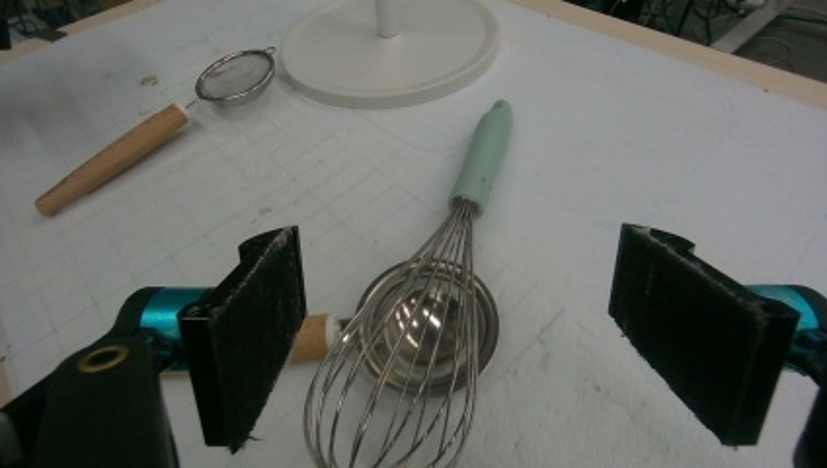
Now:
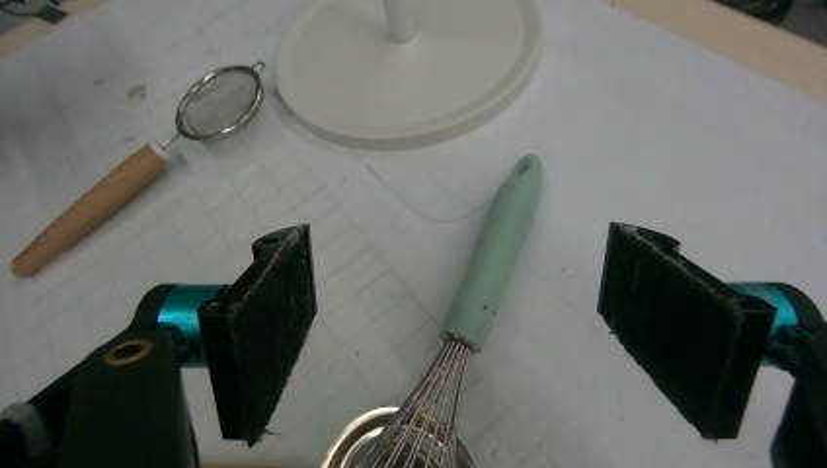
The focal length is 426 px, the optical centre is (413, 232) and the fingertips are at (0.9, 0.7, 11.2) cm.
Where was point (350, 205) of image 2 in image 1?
[356, 145]
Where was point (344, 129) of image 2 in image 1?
[347, 92]
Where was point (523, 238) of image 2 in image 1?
[504, 147]
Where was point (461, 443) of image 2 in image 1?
[475, 278]
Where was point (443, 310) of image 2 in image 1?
[446, 200]
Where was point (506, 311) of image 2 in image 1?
[496, 201]
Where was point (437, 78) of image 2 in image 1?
[420, 59]
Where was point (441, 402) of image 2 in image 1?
[456, 249]
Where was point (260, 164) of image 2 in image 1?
[272, 124]
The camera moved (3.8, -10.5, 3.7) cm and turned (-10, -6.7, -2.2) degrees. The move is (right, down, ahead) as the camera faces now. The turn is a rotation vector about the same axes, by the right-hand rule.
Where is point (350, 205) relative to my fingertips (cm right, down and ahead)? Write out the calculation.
In image 1: (356, 145)
Lens distortion: small
Corrected for the turn = (356, 145) rotated by (10, 6.7, 2.2) degrees = (410, 64)
Disparity in y = 64 - 205 = -141 px
Pixels from centre = 64 - 232 = -168 px
Depth = (focal length * move down - pixels from centre * move ahead) / disparity = (426 * (-10.5) - (-168) * 3.7) / (-141) = (-4473 - (-621.6)) / (-141) = -3851.4 / (-141) = 27.3 cm
Right of the camera = (x - centre x) * depth / focal length = (350 - 413) * 27.3 / 426 = -4.0 cm
Down from the camera = (y - centre y) * depth / focal length = (205 - 232) * 27.3 / 426 = -1.7 cm
From the fingertips = (right, down, depth) - fingertips = (-4.0, -1.7, 27.3) - (0.9, 0.7, 11.2) = (-4.9, -2.4, 16.1) cm
Between the fingers? no
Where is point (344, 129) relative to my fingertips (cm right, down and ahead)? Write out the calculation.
In image 1: (347, 92)
Lens distortion: small
Corrected for the turn = (347, 92) rotated by (10, 6.7, 2.2) degrees = (402, 4)
Disparity in y = 4 - 129 = -125 px
Pixels from centre = 4 - 232 = -228 px
Depth = (focal length * move down - pixels from centre * move ahead) / disparity = (426 * (-10.5) - (-228) * 3.7) / (-125) = (-4473 - (-843.6)) / (-125) = -3629.4 / (-125) = 29.0 cm
Right of the camera = (x - centre x) * depth / focal length = (344 - 413) * 29.0 / 426 = -4.7 cm
Down from the camera = (y - centre y) * depth / focal length = (129 - 232) * 29.0 / 426 = -7.0 cm
From the fingertips = (right, down, depth) - fingertips = (-4.7, -7.0, 29.0) - (0.9, 0.7, 11.2) = (-5.6, -7.7, 17.8) cm
Between the fingers? no
